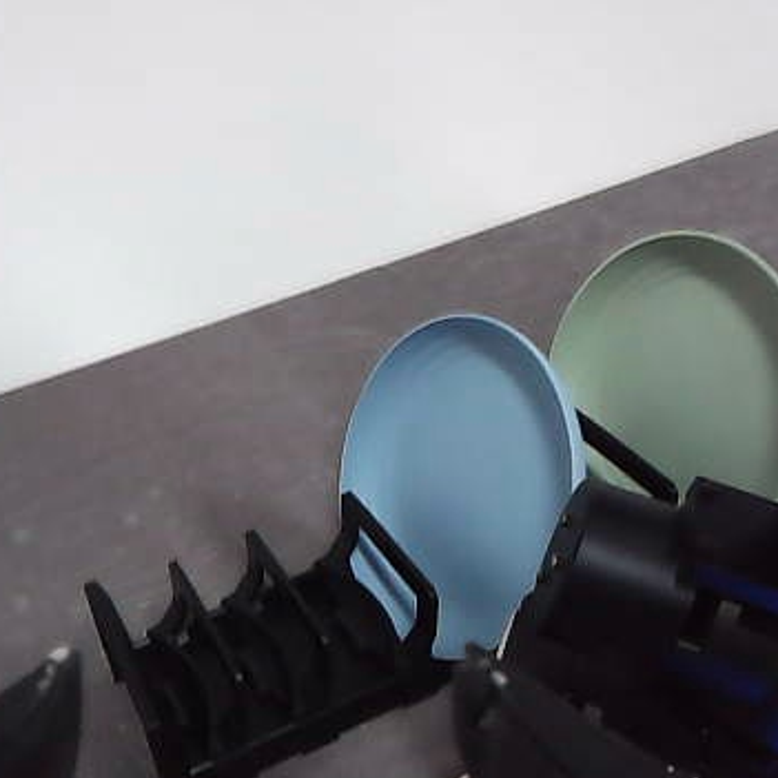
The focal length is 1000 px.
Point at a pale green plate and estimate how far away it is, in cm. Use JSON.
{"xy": [683, 344], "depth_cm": 62.0}
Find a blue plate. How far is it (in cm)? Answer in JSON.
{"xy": [462, 455], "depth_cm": 59.9}
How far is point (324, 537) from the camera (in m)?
0.70
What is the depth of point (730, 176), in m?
1.02
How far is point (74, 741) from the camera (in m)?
0.13
